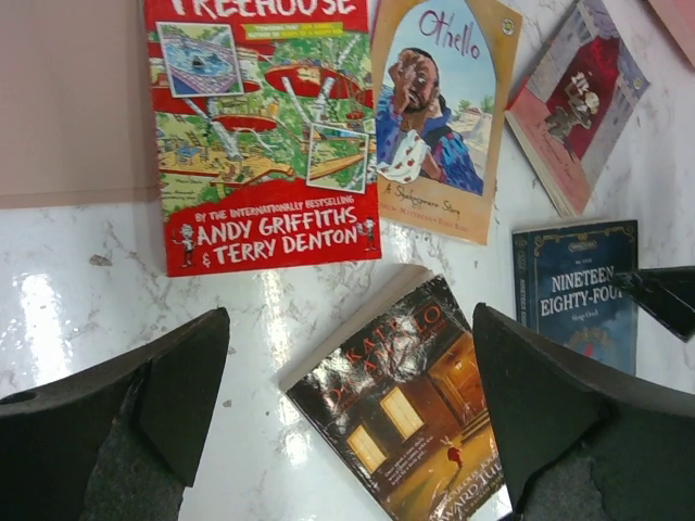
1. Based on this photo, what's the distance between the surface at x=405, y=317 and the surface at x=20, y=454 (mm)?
~250 millimeters
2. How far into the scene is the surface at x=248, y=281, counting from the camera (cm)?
~26.4 centimeters
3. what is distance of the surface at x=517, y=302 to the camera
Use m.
~0.377 meters
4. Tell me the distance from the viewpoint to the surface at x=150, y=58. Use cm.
~21.7 centimeters
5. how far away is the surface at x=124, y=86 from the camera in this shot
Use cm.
~21.9 centimeters
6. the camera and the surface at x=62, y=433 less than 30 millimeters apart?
no
